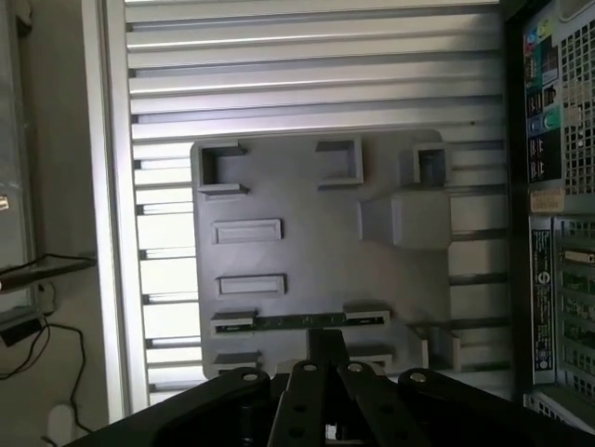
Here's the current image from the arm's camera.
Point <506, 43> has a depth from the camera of 11.9 in.
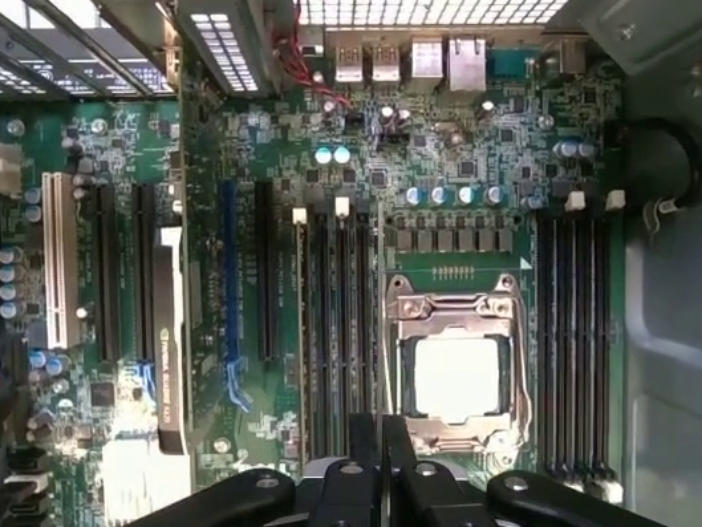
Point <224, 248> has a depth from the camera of 9.9 in.
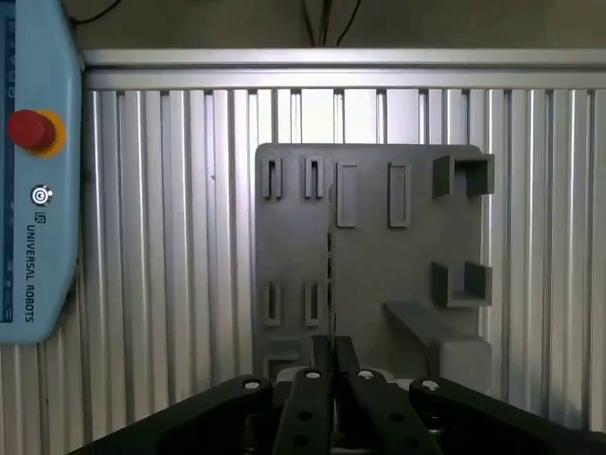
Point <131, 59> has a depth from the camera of 13.1 in.
